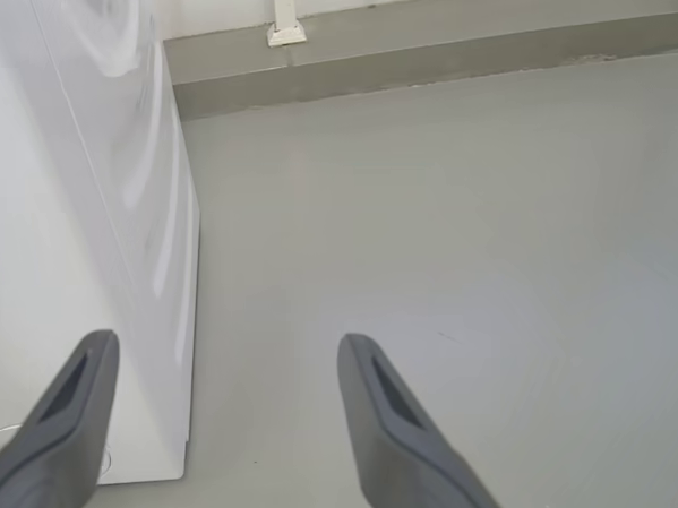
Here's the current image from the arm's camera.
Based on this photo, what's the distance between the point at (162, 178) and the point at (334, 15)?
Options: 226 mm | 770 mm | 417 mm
770 mm
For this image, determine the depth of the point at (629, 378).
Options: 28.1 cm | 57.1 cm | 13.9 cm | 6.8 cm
57.1 cm
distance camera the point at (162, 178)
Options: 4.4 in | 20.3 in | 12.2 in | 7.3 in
20.3 in
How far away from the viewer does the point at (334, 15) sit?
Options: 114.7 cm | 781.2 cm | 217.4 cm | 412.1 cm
114.7 cm
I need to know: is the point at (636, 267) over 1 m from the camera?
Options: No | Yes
No
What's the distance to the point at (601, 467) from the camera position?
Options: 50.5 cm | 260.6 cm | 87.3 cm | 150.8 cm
50.5 cm
